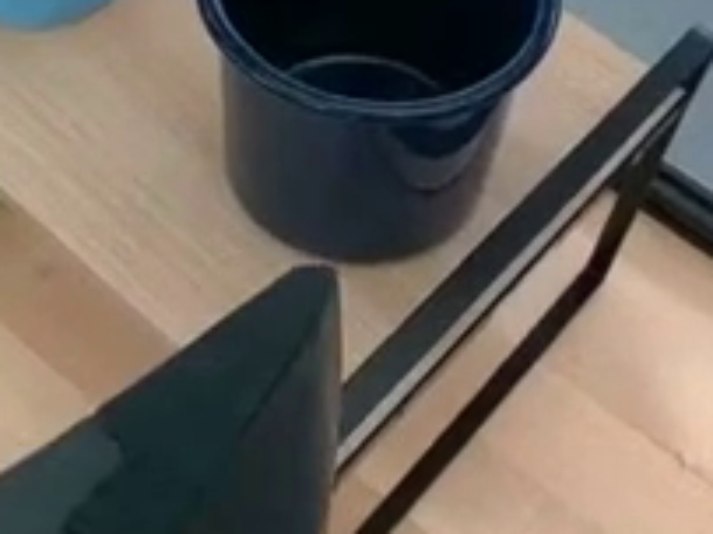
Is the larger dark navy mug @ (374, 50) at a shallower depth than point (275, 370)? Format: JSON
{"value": false}
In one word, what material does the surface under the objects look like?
Wood
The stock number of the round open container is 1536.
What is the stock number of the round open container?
Its stock number is 1536.
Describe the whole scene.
A glossy dark navy cylindrical container, open at the top, stands on a light wooden surface. A thin black frame runs diagonally on the right, and a dark tapered piece reaches in from the lower left. Part of a light blue object shows in the top left corner.
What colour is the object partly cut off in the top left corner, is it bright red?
No, it is light blue, not red.
